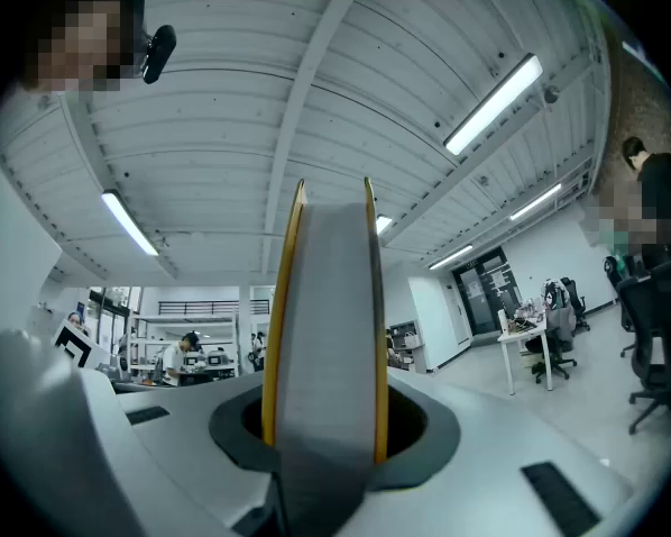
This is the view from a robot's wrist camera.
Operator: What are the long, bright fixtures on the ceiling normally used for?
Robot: They are used to light up the room.
Operator: Is the separation between point (488, 236) and the camera under 140 cm? Answer yes or no.
Robot: no
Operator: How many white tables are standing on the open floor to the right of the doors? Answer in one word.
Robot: One
Operator: i need the depth for the spot seen at (324, 369)
Round it.
Robot: Approximately 7 cm.
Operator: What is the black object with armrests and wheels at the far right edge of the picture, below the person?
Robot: It is an office chair.
